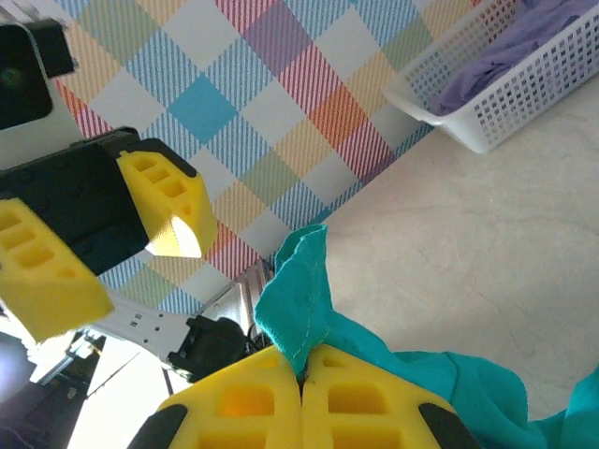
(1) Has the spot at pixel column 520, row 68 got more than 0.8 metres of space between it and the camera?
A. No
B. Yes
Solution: A
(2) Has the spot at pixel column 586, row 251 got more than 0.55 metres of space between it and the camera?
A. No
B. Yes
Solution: A
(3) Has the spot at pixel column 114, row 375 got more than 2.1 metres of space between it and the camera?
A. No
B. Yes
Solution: A
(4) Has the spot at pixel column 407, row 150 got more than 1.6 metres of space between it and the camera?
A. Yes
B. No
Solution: B
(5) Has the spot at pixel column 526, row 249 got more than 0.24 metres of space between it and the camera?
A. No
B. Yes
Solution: B
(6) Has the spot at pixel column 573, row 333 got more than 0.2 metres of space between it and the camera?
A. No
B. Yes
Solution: B
